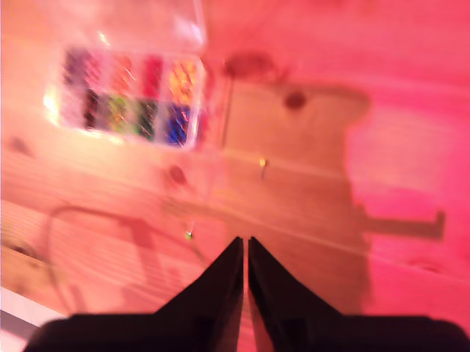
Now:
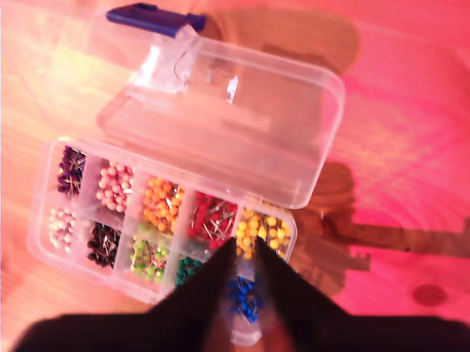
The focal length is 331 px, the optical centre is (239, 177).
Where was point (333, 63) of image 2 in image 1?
out of view
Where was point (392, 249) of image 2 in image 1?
[269, 73]
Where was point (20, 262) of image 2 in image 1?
[42, 148]
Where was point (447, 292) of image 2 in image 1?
[308, 94]
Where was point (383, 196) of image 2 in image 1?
[258, 38]
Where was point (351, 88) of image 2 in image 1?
out of view
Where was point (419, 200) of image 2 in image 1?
[279, 35]
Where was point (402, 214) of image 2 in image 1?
[271, 47]
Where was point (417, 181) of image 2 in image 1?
[276, 22]
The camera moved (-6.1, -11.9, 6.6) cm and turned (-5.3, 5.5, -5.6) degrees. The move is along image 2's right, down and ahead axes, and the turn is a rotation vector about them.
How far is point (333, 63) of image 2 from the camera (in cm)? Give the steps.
Match in image 1: out of view, so can't triangulate
Estimated depth ≈ 14.0 cm
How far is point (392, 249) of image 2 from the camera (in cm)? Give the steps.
Match in image 1: (269, 73)
Lens distortion: small
Corrected for the turn = (269, 73) rotated by (5.3, -5.5, 5.6) degrees = (249, 41)
Disparity in y = 41 - 249 = -208 px
Pixels from centre = 41 - 177 = -136 px
Depth = (focal length * move down - pixels from centre * move ahead) / disparity = (331 * (-11.9) - (-136) * 6.6) / (-208) = (-3938.9 - (-897.6)) / (-208) = -3041.3 / (-208) = 14.6 cm
